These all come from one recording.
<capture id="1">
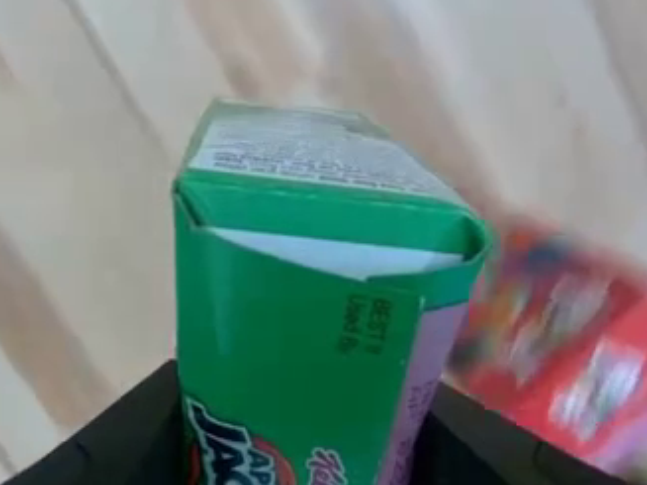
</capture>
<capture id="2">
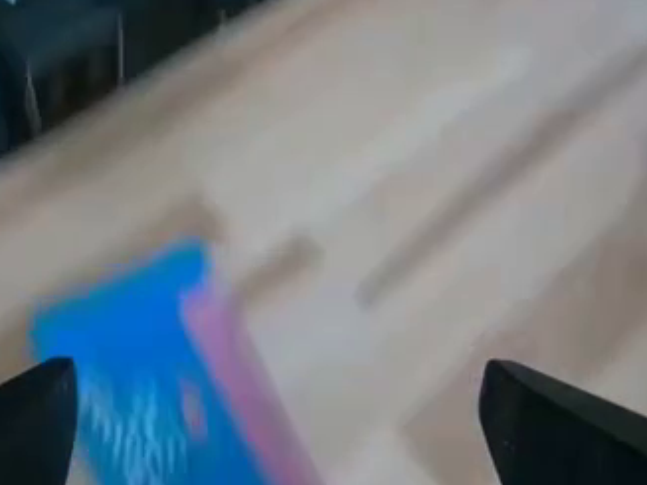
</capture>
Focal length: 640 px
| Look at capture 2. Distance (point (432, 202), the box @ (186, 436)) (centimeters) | 21 |
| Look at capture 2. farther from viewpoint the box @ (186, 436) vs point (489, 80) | point (489, 80) |
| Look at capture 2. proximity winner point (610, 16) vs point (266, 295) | point (266, 295) |
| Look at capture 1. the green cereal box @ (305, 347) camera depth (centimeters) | 7 |
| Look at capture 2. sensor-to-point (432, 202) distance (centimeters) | 32 |
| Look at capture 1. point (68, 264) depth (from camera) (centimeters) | 32 |
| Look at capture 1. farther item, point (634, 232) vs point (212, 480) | point (634, 232) |
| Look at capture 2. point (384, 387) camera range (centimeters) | 28 |
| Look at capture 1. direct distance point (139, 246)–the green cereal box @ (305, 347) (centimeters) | 27 |
